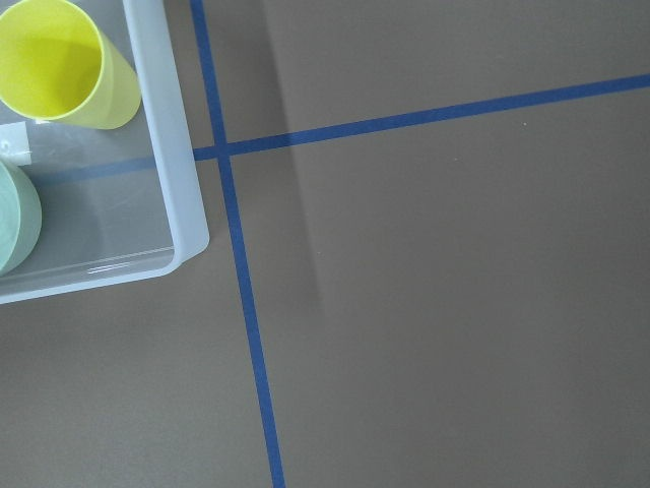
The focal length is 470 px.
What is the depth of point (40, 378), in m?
0.387
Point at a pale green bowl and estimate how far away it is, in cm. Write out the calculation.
Location: (21, 216)
Endpoints: (20, 170), (20, 262)
Size in pixels = 262 - 170 = 92 px
True size ≈ 7.1 cm
Distance from the camera = focal length * true size / size in pixels = 470 * 7.1 / 92 = 36.3 cm
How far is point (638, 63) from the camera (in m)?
0.368
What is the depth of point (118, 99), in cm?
33.0
